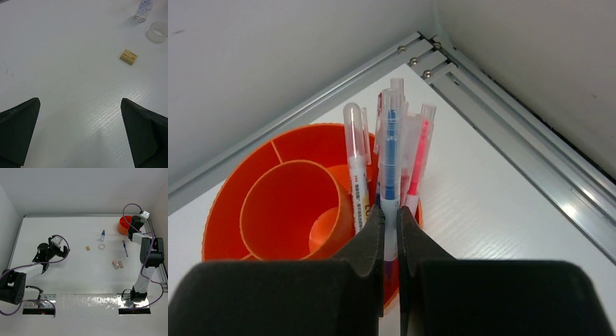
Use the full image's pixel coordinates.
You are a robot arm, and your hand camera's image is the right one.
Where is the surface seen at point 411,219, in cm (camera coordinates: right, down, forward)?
(0.7, 2.2, 12.0)

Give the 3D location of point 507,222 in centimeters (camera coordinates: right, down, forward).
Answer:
(10.3, 4.9, 25.3)

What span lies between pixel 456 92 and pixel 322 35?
17.7 cm

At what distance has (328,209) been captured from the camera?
0.792ft

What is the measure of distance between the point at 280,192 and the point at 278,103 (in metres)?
0.209

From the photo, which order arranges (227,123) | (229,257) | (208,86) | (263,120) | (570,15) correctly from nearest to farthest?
1. (229,257)
2. (570,15)
3. (208,86)
4. (227,123)
5. (263,120)

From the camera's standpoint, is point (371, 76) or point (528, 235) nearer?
point (528, 235)

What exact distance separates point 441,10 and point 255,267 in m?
0.435

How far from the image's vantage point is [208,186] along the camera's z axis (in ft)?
1.084

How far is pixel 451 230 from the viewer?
0.257 metres

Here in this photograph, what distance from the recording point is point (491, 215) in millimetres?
258

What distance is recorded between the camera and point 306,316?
1.20 inches

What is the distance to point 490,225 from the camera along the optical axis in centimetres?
25.4

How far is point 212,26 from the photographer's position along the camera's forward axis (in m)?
0.262

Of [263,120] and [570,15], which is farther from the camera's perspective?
[263,120]

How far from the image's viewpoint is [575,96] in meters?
0.285

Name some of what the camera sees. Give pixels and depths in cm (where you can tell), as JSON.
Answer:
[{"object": "orange tub", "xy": [228, 189], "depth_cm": 20.0}, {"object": "pink pen", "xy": [418, 165], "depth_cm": 15.9}, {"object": "clear pen", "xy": [356, 176]}, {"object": "blue pen", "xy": [390, 150], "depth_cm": 12.8}]

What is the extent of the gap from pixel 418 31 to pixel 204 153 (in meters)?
0.337
